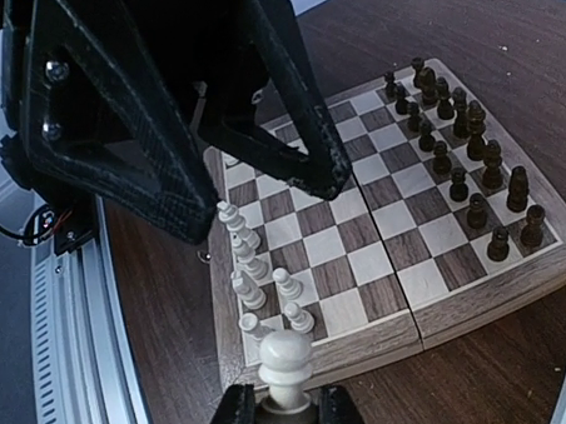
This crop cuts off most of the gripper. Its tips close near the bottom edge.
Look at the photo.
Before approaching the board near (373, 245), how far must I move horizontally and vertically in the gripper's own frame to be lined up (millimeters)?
69 mm to the right; 85 mm down
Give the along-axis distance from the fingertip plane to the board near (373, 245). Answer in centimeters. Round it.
approx. 20 cm
